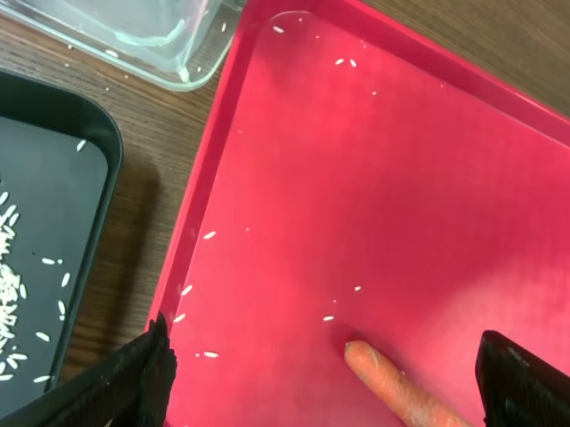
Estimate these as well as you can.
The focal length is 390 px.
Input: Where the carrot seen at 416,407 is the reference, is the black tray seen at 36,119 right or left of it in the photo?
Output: left
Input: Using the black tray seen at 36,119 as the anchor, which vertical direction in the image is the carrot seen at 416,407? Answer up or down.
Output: down
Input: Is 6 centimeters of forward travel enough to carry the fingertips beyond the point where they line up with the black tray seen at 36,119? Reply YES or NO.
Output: NO
